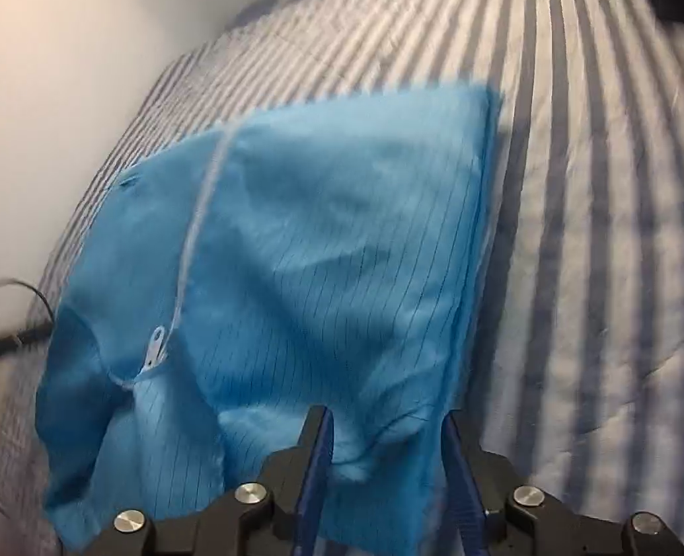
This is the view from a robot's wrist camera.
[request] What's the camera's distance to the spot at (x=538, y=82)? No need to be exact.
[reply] 20 cm
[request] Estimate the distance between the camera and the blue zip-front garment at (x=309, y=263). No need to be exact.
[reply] 17 cm
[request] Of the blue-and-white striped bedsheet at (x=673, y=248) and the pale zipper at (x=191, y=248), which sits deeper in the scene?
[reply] The pale zipper
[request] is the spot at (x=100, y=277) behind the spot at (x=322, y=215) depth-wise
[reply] Yes
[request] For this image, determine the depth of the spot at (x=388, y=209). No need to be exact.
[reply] 16 cm
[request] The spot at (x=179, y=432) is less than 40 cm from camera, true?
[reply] Yes
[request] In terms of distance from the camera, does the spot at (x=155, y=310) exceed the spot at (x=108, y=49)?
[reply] No
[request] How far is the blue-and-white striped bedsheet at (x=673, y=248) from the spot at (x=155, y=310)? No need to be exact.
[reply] 26 cm
